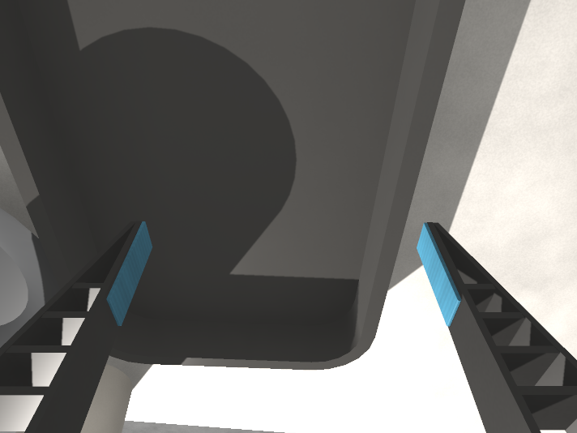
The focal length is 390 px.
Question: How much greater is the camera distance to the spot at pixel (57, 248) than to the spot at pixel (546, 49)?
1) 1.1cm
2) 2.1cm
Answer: 2

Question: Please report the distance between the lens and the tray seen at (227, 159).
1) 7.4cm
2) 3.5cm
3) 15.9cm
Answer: 3

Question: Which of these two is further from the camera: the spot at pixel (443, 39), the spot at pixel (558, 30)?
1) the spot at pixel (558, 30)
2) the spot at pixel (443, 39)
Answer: 1

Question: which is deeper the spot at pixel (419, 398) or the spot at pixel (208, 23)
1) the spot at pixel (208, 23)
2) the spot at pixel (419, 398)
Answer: 2

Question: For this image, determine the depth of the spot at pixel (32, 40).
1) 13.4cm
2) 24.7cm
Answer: 1

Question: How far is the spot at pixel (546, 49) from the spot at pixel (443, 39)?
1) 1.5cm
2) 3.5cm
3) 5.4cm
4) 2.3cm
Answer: 3

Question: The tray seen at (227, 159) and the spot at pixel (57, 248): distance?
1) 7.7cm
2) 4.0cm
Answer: 1

